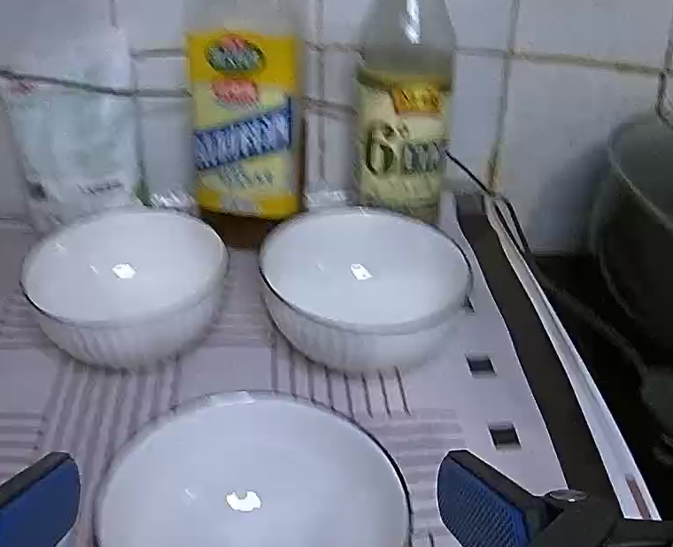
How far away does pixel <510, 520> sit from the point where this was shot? It's about 10.1 centimeters away.
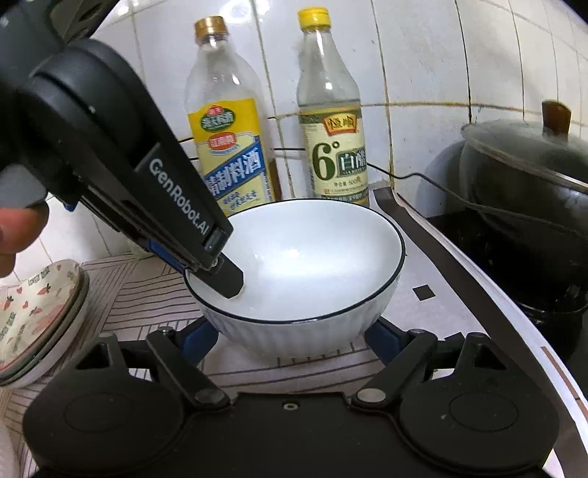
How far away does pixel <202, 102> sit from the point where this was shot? It's about 22.8 centimeters away.
